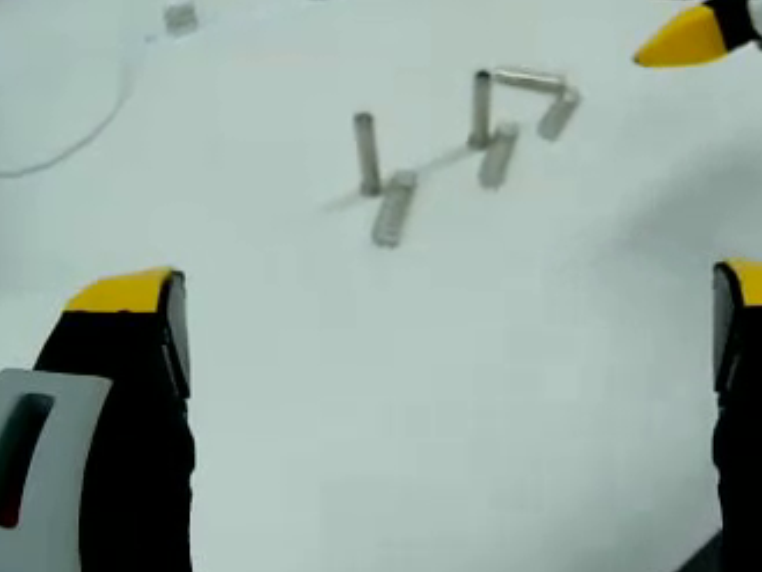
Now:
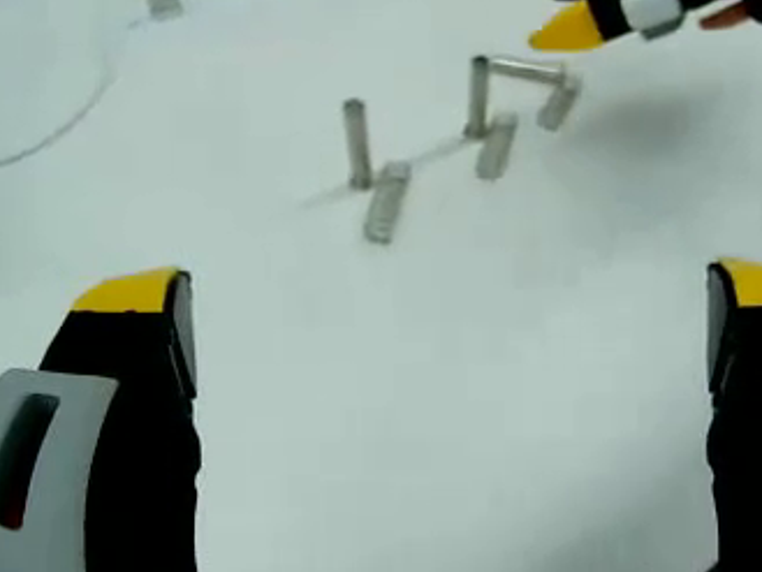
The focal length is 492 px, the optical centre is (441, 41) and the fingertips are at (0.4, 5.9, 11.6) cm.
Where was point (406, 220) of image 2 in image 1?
[412, 226]
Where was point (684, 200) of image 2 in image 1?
[682, 206]
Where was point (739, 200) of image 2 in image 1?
[736, 205]
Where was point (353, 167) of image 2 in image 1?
[362, 176]
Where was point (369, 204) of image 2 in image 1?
[378, 211]
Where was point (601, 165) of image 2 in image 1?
[601, 173]
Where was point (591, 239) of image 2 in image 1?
[593, 245]
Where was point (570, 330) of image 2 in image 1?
[569, 329]
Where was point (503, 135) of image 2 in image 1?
[505, 145]
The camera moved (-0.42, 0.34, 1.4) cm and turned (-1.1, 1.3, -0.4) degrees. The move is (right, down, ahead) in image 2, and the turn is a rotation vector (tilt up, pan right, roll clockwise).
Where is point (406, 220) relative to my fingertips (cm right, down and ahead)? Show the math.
In image 1: (412, 226)
Lens distortion: small
With the camera's turn undone = (412, 226) rotated by (1.1, -1.3, 0.4) degrees = (400, 215)
Shift in x = 400 − 406 = -6 px, too small to triangulate
Depth by eye ≈ 26.0 cm
Right of the camera ≈ -2.0 cm
Down from the camera ≈ 10.0 cm
Offset = (right, down, depth) − fingertips = (-2.0, 10.0, 26.0) − (0.4, 5.9, 11.6) = (-2.4, 4.1, 14.4) cm
Is that point where the fingertips would close? no
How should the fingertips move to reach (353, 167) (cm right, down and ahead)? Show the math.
In image 1: (362, 176)
Lens distortion: small
With the camera's turn undone = (362, 176) rotated by (1.1, -1.3, 0.4) degrees = (350, 166)
Shift in x = 350 − 353 = -3 px, too small to triangulate
Depth by eye ≈ 27.5 cm
Right of the camera ≈ -5.1 cm
Down from the camera ≈ 7.3 cm
Offset = (right, down, depth) − fingertips = (-5.1, 7.3, 27.5) − (0.4, 5.9, 11.6) = (-5.5, 1.4, 15.9) cm
Is that point where the fingertips would close? no
